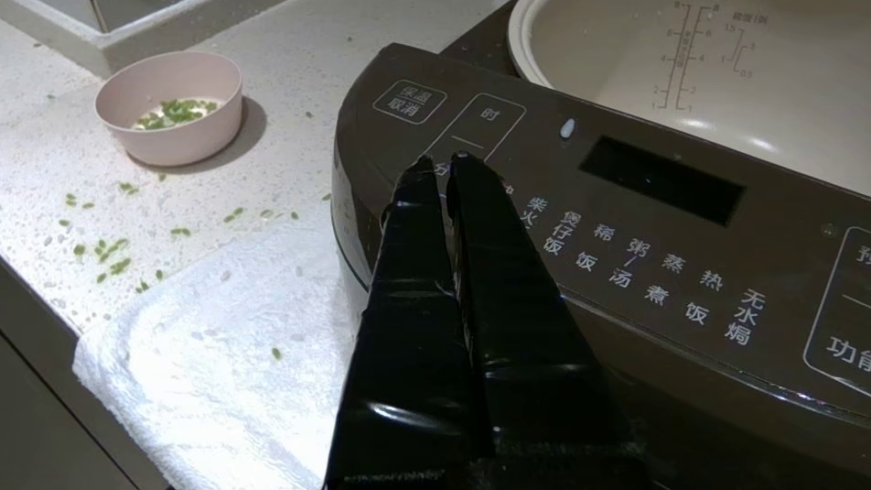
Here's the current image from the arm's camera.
the bowl near [185, 74] width (real): 4.8 in.
